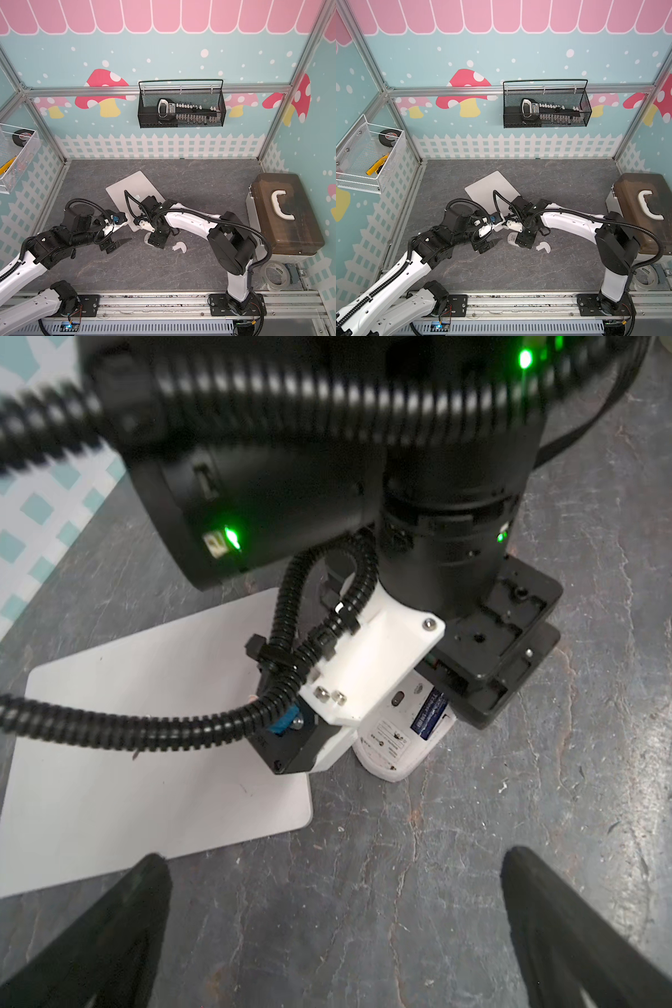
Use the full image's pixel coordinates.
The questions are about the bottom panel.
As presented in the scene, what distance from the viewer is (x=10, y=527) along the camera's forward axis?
1.586ft

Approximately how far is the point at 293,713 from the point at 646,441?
0.410m

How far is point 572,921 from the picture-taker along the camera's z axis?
70mm

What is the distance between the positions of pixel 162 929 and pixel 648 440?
0.483 metres

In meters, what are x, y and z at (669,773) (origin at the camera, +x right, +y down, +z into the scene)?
(0.216, 0.061, 0.246)

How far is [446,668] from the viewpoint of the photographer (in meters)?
0.175

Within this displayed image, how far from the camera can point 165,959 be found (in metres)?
0.286

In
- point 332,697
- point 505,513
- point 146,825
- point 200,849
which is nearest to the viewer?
point 505,513

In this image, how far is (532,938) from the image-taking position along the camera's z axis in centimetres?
8.3

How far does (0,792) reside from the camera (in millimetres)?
387

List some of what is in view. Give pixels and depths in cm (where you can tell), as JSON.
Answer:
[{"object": "laptop", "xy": [140, 761]}, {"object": "white mouse", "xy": [395, 744], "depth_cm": 28.7}]

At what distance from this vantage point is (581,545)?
0.319 m

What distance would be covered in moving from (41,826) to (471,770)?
1.277 feet

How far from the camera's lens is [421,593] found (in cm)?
15.6

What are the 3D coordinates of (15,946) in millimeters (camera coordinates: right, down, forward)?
(-272, 217, 323)

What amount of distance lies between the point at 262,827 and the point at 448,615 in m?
0.213

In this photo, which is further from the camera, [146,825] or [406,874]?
[146,825]

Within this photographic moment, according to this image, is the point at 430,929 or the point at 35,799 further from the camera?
the point at 35,799
